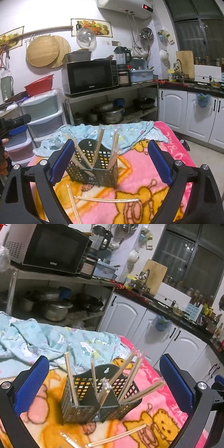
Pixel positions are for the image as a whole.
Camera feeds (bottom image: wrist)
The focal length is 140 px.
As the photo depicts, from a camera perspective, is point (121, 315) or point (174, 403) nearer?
point (174, 403)

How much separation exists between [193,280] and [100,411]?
210.0cm

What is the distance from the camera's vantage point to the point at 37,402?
28.1 cm

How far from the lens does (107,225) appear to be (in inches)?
47.81

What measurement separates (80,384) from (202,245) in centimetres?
240.3

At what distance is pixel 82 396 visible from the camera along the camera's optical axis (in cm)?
33.0

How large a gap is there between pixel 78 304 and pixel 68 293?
1.044 feet

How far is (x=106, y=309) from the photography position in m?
1.574

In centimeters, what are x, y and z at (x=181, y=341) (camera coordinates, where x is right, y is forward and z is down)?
(76.2, 135.7, 8.0)

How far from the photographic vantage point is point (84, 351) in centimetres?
52.2

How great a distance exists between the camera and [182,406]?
7.0 centimetres

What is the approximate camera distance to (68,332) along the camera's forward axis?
62.1 cm

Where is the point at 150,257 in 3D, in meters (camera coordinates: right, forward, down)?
(0.582, 1.706, -1.128)

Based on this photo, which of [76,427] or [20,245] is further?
[20,245]

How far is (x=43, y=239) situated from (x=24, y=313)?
1.791 feet

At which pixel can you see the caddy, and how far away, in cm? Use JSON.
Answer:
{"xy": [100, 397], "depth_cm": 23.8}

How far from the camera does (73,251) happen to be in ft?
2.136

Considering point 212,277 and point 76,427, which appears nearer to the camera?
point 76,427
